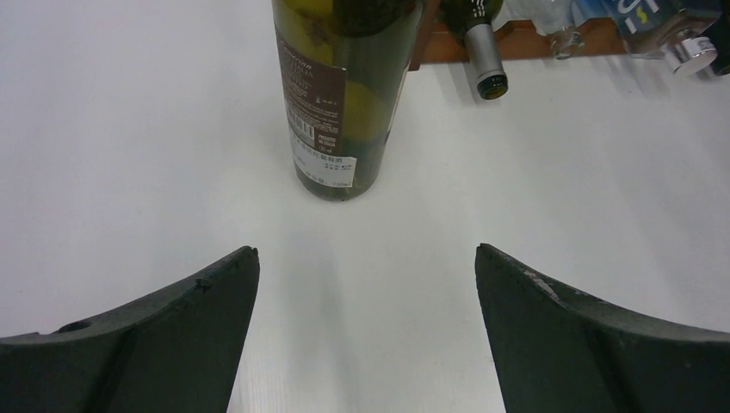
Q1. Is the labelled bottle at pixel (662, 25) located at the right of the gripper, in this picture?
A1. yes

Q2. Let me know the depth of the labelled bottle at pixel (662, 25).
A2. It's 35.5 cm away.

